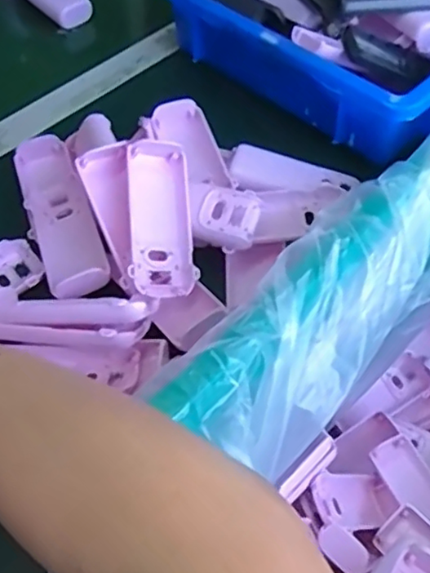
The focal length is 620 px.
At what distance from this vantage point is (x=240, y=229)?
428 millimetres

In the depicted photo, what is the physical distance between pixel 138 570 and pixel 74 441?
0.194 ft

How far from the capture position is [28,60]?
0.661m

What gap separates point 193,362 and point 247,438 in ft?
0.184

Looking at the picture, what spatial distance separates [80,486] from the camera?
252 mm

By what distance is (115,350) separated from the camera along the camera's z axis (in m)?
0.395

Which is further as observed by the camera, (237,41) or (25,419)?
(237,41)

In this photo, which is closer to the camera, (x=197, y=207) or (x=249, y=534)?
(x=249, y=534)

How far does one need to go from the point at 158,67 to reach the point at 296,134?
182 millimetres

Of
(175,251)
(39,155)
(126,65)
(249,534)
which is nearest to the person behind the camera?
(249,534)

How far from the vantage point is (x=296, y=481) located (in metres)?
0.469

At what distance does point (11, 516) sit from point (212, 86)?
515mm

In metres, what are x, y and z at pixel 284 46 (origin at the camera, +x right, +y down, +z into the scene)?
(0.056, -0.195, 0.494)

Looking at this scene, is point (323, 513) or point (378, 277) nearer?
point (378, 277)

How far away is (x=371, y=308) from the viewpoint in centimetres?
38.4

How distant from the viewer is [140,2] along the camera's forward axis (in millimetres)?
1136

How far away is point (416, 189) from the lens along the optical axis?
1.374 feet

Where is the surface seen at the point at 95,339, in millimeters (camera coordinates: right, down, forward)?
(-73, 33, 382)

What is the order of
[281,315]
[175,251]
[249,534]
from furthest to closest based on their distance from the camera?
[175,251] → [281,315] → [249,534]

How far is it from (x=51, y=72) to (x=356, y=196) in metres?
0.423

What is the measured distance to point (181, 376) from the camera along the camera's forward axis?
338 mm

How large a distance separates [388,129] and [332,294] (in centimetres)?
17.3

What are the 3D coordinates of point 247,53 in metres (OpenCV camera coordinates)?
(0.028, -0.196, 0.514)
